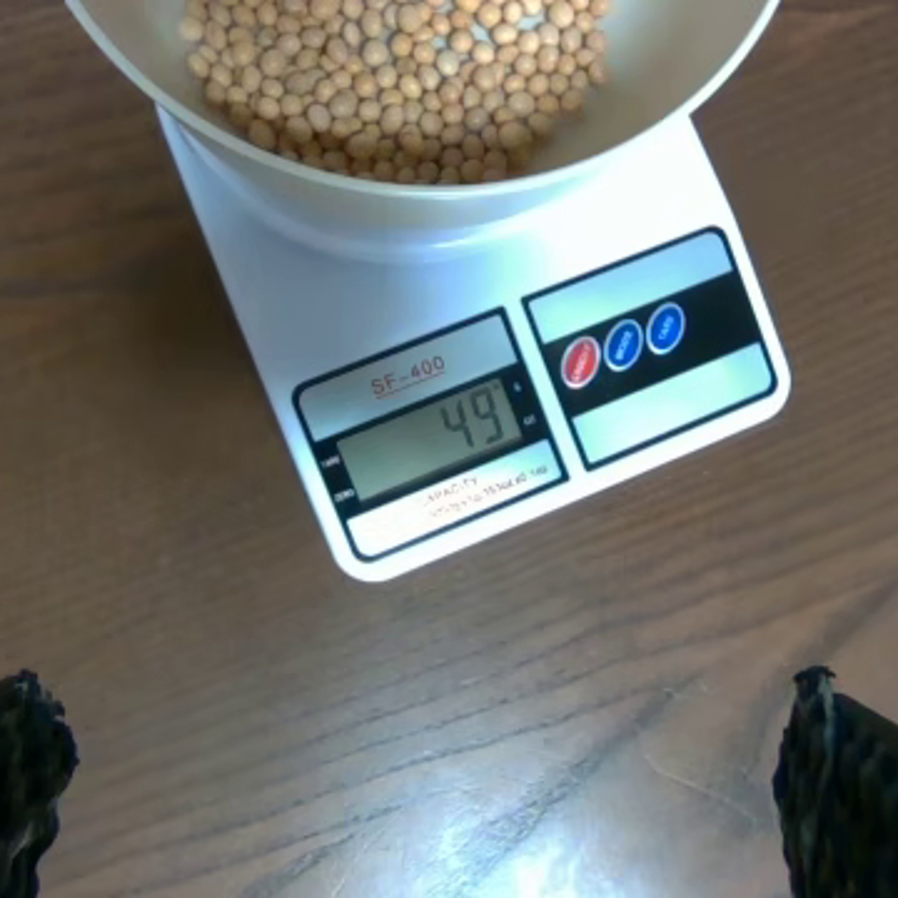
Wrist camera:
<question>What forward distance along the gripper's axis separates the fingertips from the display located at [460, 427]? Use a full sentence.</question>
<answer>The remaining forward travel before the fingers are even with the display located at [460, 427] is 15.1 cm.</answer>
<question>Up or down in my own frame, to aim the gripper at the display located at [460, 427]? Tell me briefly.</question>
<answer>It's down.</answer>
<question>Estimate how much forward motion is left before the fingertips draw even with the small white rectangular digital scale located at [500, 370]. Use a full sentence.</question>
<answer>The remaining forward travel before the fingers are even with the small white rectangular digital scale located at [500, 370] is 16.0 cm.</answer>
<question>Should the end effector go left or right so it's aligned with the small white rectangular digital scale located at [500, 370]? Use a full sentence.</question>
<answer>Relative to the end effector, the small white rectangular digital scale located at [500, 370] falls on the right.</answer>
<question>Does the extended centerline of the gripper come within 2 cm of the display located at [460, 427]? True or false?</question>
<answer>false</answer>
